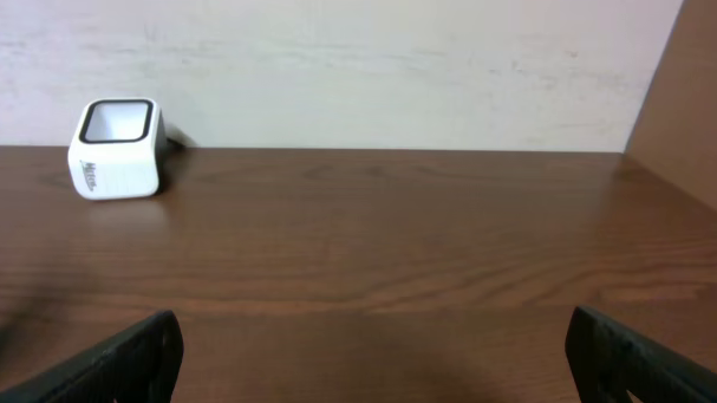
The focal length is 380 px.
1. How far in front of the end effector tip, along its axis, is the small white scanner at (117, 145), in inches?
I'd say 13.4 inches.
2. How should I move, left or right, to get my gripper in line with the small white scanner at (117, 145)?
I'd say left.
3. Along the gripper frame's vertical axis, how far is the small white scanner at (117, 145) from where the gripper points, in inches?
The gripper should go 1.8 inches down.
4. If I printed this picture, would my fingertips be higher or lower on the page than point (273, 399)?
In the picture, the fingertips appear higher than point (273, 399).
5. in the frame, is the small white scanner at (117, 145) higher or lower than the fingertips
The small white scanner at (117, 145) is higher in the frame.
